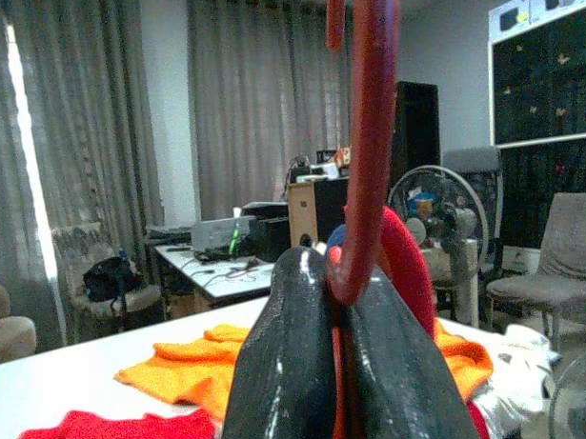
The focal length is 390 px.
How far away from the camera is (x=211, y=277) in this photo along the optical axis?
1.468 m

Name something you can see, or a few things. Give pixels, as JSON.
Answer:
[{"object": "standing fan", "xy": [438, 230]}, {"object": "red hanger", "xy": [366, 163]}]

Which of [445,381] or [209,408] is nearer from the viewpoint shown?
[445,381]

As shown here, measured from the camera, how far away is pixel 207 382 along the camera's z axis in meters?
0.606

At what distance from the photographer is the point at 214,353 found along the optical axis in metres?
0.738

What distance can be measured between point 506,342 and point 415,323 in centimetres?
74.2

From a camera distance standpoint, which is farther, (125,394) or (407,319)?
(125,394)

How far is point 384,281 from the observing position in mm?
76

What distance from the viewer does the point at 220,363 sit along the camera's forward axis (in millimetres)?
720

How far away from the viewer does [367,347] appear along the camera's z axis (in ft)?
0.202

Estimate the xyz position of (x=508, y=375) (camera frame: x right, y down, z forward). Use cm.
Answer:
(35.0, 25.4, 61.7)

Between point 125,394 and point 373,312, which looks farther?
point 125,394

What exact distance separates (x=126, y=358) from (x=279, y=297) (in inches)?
33.15

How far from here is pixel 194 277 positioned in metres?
1.490

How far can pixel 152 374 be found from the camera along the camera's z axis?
0.697 m

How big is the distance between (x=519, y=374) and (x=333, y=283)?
700 millimetres

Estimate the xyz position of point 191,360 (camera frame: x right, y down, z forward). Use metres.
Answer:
(-0.193, 0.270, 0.735)
